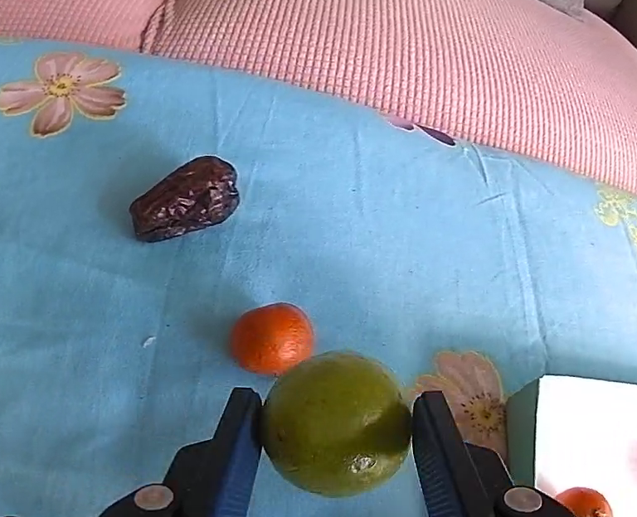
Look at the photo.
front-most of the green fruit @ x=336, y=434, point x=68, y=101	The green fruit @ x=336, y=434.
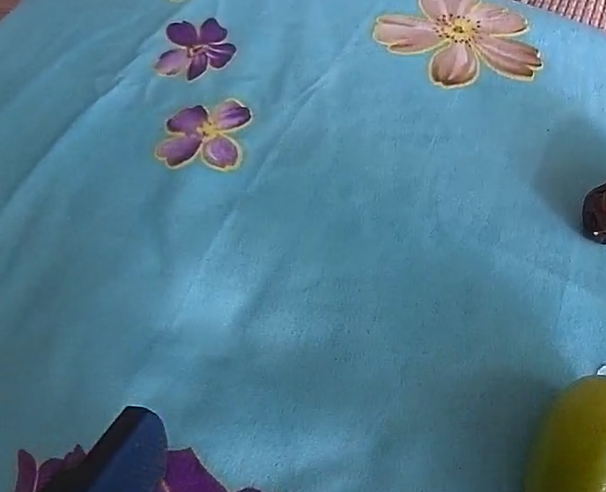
front-most of the smooth green oval fruit @ x=575, y=452, point x=587, y=191	The smooth green oval fruit @ x=575, y=452.
